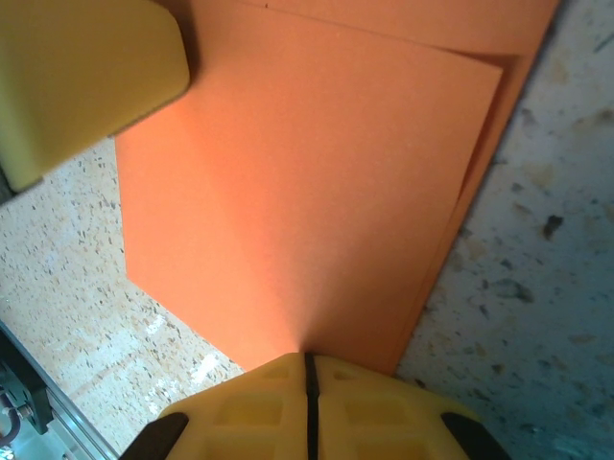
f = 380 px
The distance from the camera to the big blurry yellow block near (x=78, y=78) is 5.8 centimetres.
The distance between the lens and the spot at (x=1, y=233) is 20.5 centimetres.
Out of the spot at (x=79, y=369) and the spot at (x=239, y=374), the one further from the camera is the spot at (x=79, y=369).
